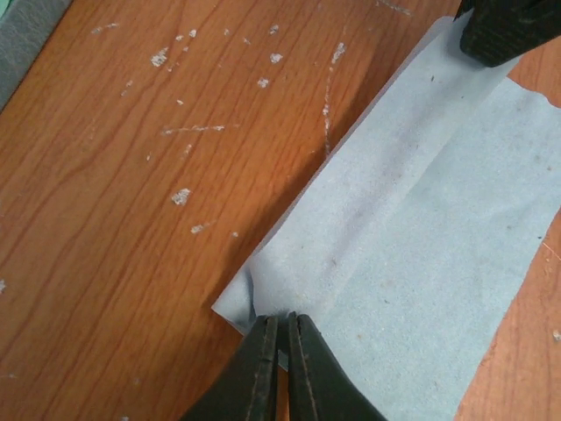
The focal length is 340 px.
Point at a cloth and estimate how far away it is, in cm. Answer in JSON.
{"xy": [406, 246], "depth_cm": 11.0}
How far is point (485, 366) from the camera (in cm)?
10.2
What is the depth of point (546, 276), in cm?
11.1
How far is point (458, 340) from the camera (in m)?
0.10
